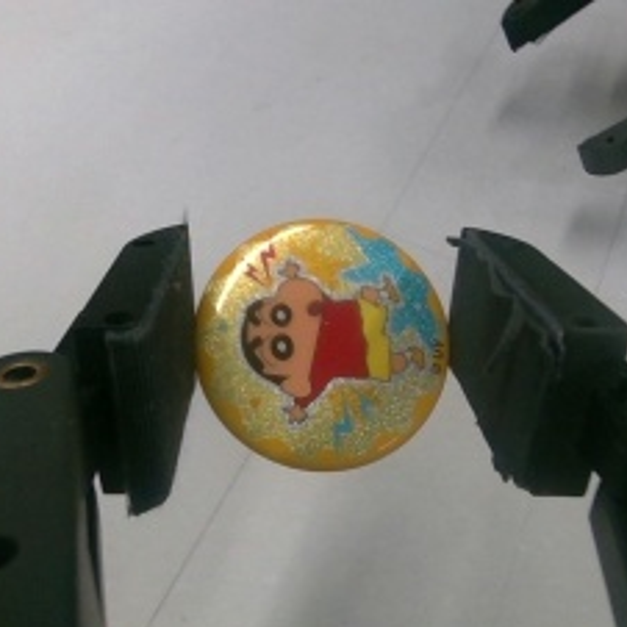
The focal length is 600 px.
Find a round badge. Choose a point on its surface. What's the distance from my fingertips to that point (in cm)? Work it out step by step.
Where the fingertips would meet: pixel (309, 307), depth ~ 10.8 cm
Round badge: pixel (320, 323), depth ~ 9.2 cm
Forward = object depth - fingertip depth = 9.2 - 10.8 = -1.6 cm
Right of the fingertips ~ 0.1 cm
Down from the fingertips ~ 0.3 cm
Straight-line distance = sqrt(forward**2 + right**2 + down**2) = sqrt((-1.6)**2 + 0.1**2 + 0.3**2) = 1.6 cm
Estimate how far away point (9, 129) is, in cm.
28.9
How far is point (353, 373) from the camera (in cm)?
9.1
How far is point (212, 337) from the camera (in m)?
0.091
